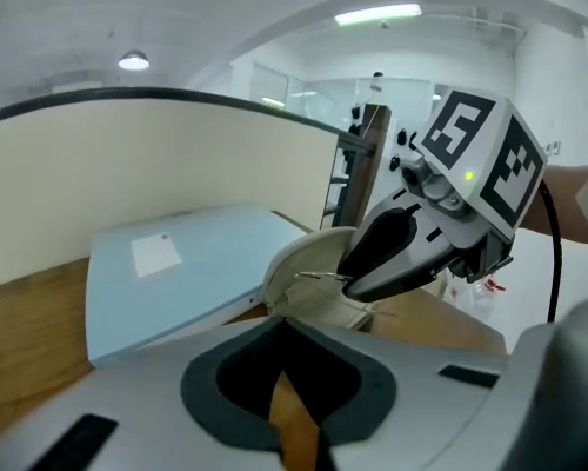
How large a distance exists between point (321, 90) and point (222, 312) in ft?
13.867

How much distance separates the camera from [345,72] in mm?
2532

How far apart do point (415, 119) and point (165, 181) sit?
327.2 centimetres

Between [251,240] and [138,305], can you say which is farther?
[251,240]

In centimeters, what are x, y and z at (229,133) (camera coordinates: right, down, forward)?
(-13.3, -21.5, 32.6)

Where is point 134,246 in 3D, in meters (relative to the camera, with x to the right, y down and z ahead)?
(-0.232, 0.018, 0.203)

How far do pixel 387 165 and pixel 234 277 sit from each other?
3.199 m

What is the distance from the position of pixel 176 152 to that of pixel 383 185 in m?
3.171

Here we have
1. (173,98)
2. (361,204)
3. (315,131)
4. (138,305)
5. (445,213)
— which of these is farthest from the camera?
(361,204)

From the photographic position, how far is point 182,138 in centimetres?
26.3

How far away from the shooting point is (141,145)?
0.217m

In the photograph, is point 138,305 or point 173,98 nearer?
point 138,305

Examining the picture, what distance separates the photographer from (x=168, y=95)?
8.29 inches

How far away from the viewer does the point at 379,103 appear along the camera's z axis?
2419 mm

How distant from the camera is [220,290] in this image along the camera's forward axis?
0.185 m

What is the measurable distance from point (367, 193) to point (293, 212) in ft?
2.837

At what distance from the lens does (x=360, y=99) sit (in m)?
2.600

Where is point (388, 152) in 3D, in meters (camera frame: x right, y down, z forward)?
(1.576, -1.350, 2.595)

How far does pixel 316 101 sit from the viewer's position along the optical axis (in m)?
3.169

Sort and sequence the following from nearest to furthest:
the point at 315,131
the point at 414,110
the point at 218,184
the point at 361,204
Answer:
the point at 218,184
the point at 315,131
the point at 361,204
the point at 414,110

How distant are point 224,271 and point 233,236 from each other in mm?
84

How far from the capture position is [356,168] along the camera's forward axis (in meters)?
1.107

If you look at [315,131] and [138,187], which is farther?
[315,131]
